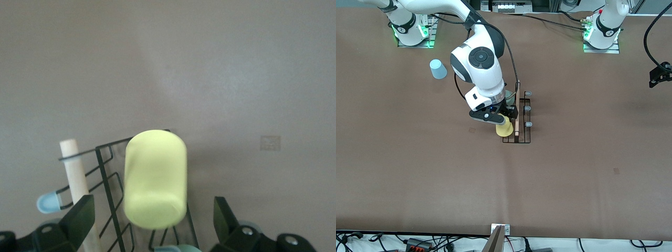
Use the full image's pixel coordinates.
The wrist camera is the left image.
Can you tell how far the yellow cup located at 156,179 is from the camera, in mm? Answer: approximately 182 millimetres
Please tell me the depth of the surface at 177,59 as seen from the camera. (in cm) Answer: approximately 33.1 centimetres
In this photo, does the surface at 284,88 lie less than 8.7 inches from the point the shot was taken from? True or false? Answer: false
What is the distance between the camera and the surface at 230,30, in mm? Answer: approximately 317 millimetres
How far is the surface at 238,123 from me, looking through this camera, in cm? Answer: approximately 32.0 centimetres
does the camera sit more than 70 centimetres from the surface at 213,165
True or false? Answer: false
